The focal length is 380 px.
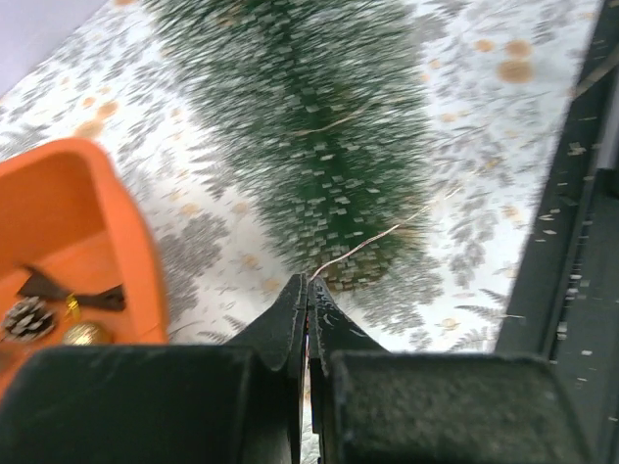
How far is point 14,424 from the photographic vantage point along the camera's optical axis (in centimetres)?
3.0

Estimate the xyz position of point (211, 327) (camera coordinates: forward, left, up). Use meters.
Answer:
(0.346, 0.089, -0.087)

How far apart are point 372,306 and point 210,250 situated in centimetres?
17.0

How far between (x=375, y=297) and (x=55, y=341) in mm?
298

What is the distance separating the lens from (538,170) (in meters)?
0.378

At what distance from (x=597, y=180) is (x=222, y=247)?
37.5 cm

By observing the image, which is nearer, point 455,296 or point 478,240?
point 455,296

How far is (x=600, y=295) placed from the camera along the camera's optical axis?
0.313 metres

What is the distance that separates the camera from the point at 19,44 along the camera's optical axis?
1.799 ft

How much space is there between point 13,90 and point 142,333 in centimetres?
52.8

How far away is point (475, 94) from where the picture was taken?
1.426 feet

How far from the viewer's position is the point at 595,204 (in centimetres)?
35.3

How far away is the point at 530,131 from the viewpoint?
1.315 feet

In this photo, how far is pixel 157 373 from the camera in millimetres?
33

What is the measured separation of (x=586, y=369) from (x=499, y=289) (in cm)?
8.4

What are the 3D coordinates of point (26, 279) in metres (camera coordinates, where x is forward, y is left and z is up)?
(0.387, 0.288, -0.048)

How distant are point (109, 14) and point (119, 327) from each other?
53.5 centimetres

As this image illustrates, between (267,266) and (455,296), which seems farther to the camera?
(267,266)

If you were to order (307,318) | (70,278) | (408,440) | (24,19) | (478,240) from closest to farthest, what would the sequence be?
(408,440) < (307,318) < (478,240) < (70,278) < (24,19)

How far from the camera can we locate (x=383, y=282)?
1.130 feet

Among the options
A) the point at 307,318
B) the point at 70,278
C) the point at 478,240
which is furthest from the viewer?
the point at 70,278

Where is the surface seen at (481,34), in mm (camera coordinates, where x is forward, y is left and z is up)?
(479, -217, 250)

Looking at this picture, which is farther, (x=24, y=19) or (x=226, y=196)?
(x=24, y=19)
